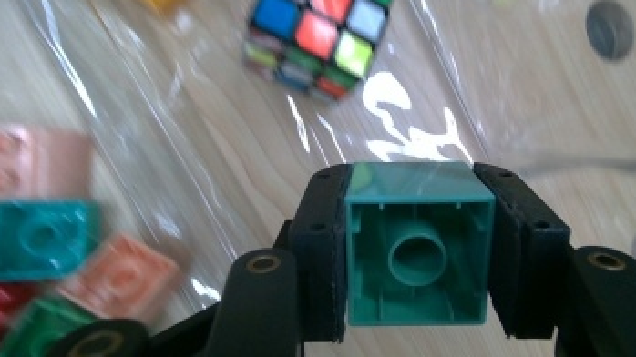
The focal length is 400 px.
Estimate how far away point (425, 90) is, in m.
0.25
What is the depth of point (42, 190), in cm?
17.1
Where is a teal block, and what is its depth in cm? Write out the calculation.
Pixel: (44, 232)
Endpoints: (46, 203), (46, 279)
Size in pixels = 279 - 203 = 76 px
Real size ≈ 3.2 cm
Depth = focal length * real size / size in pixels = 400 * 3.2 / 76 = 16.8 cm
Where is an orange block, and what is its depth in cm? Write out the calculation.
Pixel: (119, 288)
Endpoints: (89, 261), (162, 305)
Size in pixels = sqrt((162 - 89)^2 + (305 - 261)^2) = 85 px
Real size ≈ 3.8 cm
Depth = focal length * real size / size in pixels = 400 * 3.8 / 85 = 17.9 cm
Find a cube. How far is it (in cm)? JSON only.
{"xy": [321, 11], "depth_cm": 17.2}
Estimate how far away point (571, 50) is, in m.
0.29
